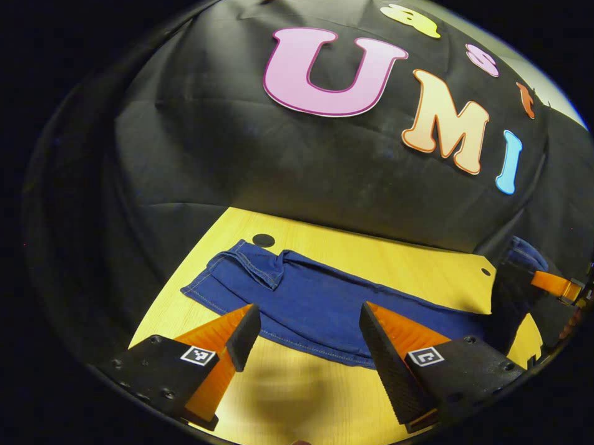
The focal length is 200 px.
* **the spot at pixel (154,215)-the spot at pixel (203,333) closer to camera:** spot at pixel (203,333)
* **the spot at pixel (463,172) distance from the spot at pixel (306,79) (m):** 0.501
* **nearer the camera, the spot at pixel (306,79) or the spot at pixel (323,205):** spot at pixel (306,79)
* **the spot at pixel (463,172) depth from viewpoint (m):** 0.409
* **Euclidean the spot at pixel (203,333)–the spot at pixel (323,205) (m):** 0.457
